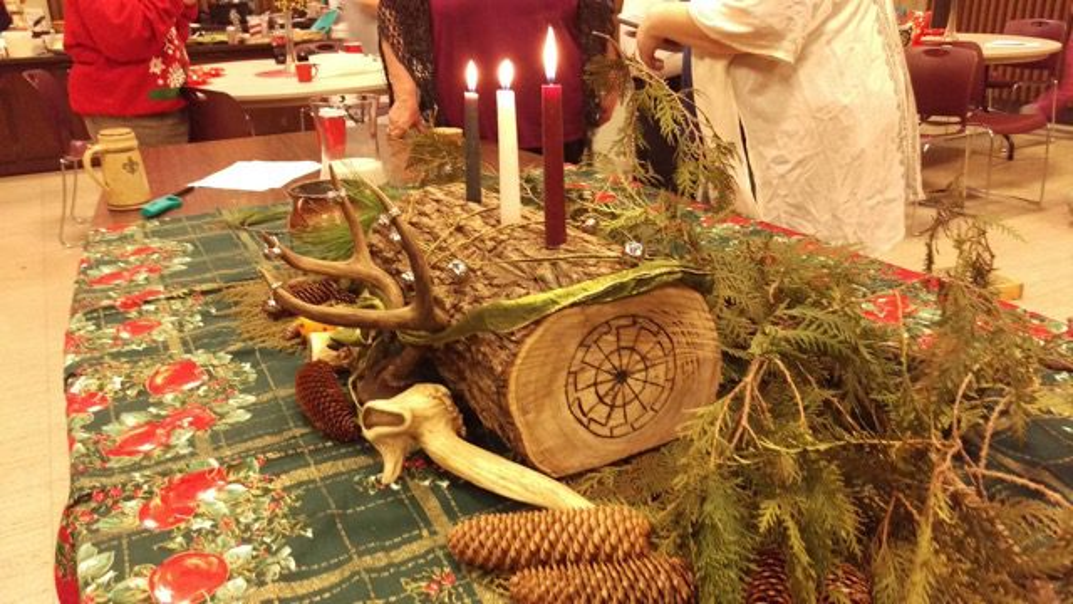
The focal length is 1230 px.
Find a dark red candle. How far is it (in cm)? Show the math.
Location: (552, 151)
Endpoints: (550, 27), (555, 247)
Apparent size = sqrt((555 - 550)**2 + (247 - 27)**2) = 220 px
Actual size ~ 21.5 cm
Distance = focal length * actual size / apparent size = 1230 * 21.5 / 220 = 120.2 cm
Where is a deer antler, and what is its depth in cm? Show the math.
Location: (362, 274)
Endpoints: (265, 244), (435, 299)
Apparent size = sqrt((435 - 265)**2 + (299 - 244)**2) = 179 px
Actual size ~ 17.3 cm
Distance = focal length * actual size / apparent size = 1230 * 17.3 / 179 = 118.9 cm
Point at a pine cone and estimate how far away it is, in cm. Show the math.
Location: (550, 537)
Endpoints: (448, 544), (651, 531)
Apparent size = sqrt((651 - 448)**2 + (544 - 531)**2) = 203 px
Actual size ~ 16.8 cm
Distance = focal length * actual size / apparent size = 1230 * 16.8 / 203 = 101.8 cm
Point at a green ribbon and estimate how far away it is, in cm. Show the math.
Location: (560, 301)
Endpoints: (403, 341), (704, 274)
Apparent size = sqrt((704 - 403)**2 + (341 - 274)**2) = 308 px
Actual size ~ 28.1 cm
Distance = focal length * actual size / apparent size = 1230 * 28.1 / 308 = 112.2 cm
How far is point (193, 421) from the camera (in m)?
1.287
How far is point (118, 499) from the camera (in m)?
1.151
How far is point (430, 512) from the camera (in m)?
1.132
